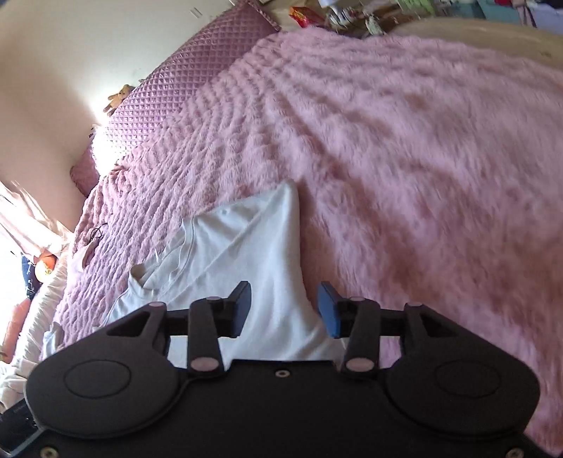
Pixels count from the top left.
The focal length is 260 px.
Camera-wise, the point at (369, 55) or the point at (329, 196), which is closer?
The point at (329, 196).
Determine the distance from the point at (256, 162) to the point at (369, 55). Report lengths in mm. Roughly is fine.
~382 mm.
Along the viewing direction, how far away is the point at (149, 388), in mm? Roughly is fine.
~43 mm.
